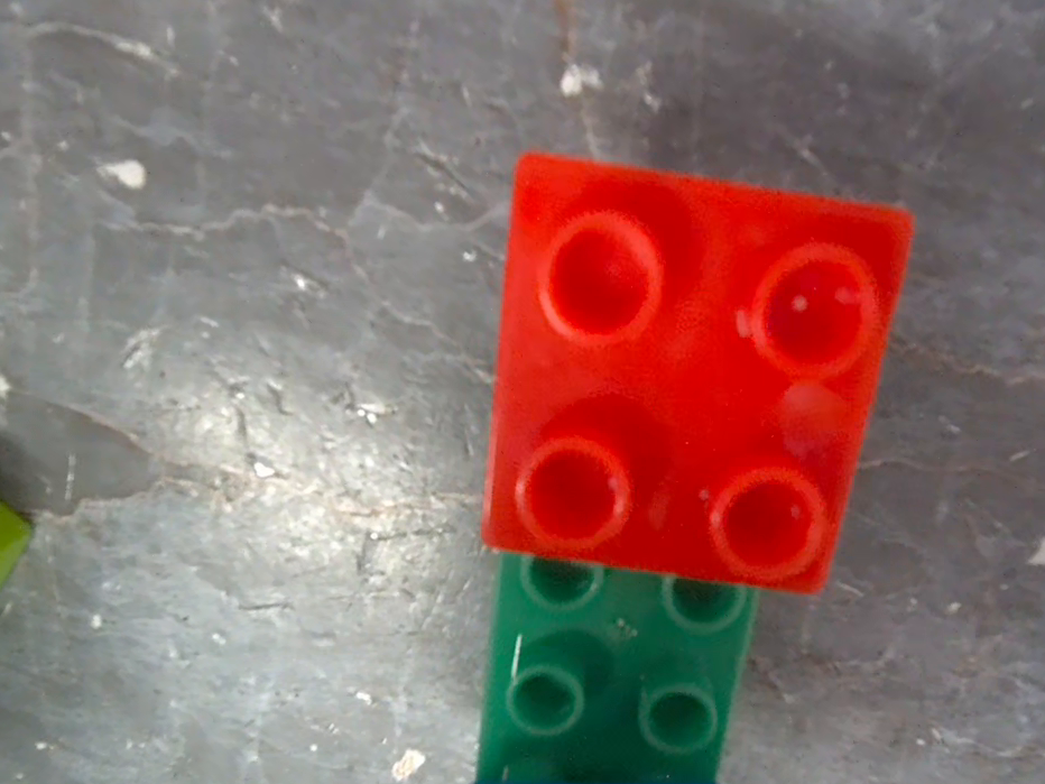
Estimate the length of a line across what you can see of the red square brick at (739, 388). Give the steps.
Real size: about 3.4 cm
Edge pixels: (498, 351), (871, 409)
Size in the image = sqrt((871 - 498)^2 + (409 - 351)^2) = 377 px
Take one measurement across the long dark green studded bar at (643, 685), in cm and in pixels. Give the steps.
Real size: about 3.1 cm
Edge pixels: (489, 668), (734, 696)
Size in the image = sqrt((734 - 489)^2 + (696 - 668)^2) = 247 px
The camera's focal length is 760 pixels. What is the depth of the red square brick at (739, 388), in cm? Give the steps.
Distance from the camera = focal length * real size / size in the image = 760 * 3.4 / 377 = 6.9 cm
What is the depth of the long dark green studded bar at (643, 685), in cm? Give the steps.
Distance from the camera = focal length * real size / size in the image = 760 * 3.1 / 247 = 9.5 cm
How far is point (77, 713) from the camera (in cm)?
12.2
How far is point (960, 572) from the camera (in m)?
0.110
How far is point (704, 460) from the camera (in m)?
0.071
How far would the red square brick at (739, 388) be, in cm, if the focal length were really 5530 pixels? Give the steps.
Distance from the camera = focal length * real size / size in the image = 5530 * 3.4 / 377 = 49.9 cm
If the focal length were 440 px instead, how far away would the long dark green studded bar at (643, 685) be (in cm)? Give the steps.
Distance from the camera = focal length * real size / size in the image = 440 * 3.1 / 247 = 5.5 cm
